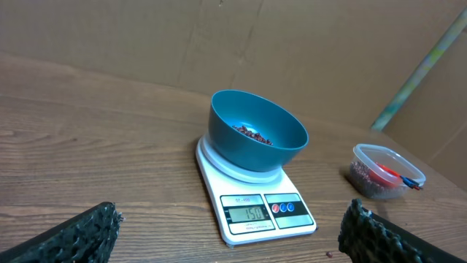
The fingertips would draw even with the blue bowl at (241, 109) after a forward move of three hundred fifty-two millimetres.
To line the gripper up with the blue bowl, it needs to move twelve millimetres to the right.
